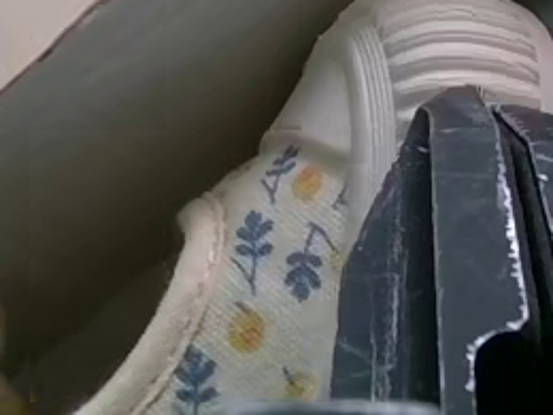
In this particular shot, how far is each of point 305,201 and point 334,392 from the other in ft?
0.176

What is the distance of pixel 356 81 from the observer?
11.4 centimetres

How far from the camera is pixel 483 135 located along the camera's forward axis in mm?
75

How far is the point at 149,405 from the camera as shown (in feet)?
0.368

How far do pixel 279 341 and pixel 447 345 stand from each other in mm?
54

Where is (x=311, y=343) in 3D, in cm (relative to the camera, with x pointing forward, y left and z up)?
(11.1, -0.5, -1.7)

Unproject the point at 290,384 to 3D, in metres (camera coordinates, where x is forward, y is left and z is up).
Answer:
(0.112, -0.002, -0.022)

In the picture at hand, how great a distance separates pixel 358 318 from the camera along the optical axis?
0.219ft

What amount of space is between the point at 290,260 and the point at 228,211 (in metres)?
0.012

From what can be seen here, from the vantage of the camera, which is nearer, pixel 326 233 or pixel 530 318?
pixel 530 318

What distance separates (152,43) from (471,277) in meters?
0.064

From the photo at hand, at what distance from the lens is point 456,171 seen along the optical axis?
71mm

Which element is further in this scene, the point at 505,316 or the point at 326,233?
the point at 326,233

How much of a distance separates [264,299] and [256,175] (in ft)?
0.060

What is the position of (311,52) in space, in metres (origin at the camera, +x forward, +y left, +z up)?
(0.134, -0.006, 0.025)

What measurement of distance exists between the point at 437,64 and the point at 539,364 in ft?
0.186

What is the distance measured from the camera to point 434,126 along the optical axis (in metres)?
0.077

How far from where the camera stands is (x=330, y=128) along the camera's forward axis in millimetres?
116

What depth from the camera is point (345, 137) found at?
11.4 centimetres

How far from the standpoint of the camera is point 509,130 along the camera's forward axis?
79mm
